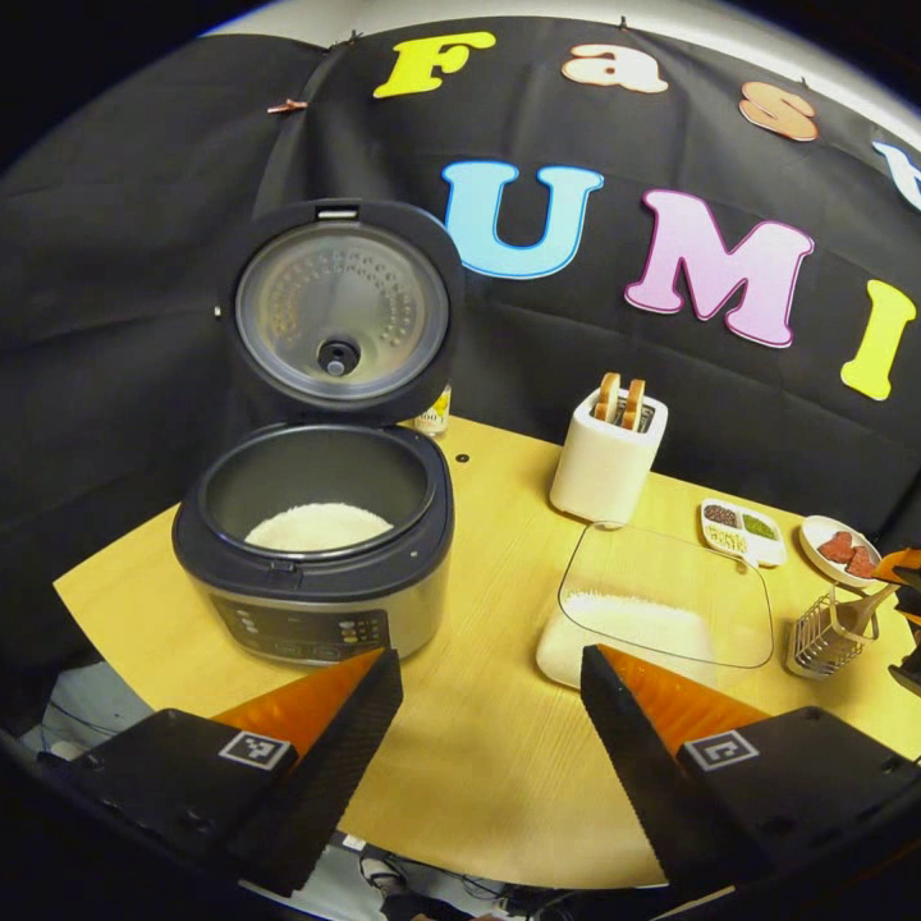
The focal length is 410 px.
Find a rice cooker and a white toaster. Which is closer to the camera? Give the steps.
Rice cooker: at (316, 551), depth ~ 24.2 cm
White toaster: at (608, 450), depth ~ 50.6 cm
Depths: 24.2 < 50.6
Closer to the camera: rice cooker
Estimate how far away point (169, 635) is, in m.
0.272
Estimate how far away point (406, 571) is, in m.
0.255
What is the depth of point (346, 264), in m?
0.295
